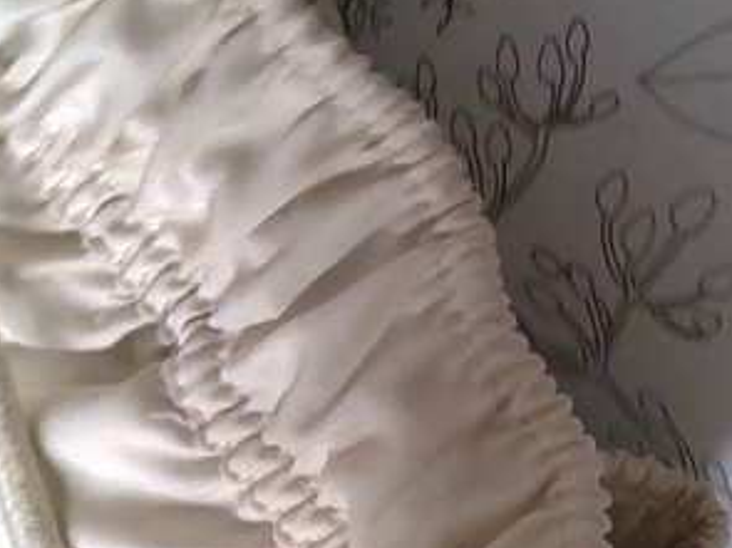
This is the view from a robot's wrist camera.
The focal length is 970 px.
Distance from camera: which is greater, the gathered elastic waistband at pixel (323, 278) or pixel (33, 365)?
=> pixel (33, 365)
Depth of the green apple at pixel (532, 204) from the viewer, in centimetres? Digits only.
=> Not in frame.
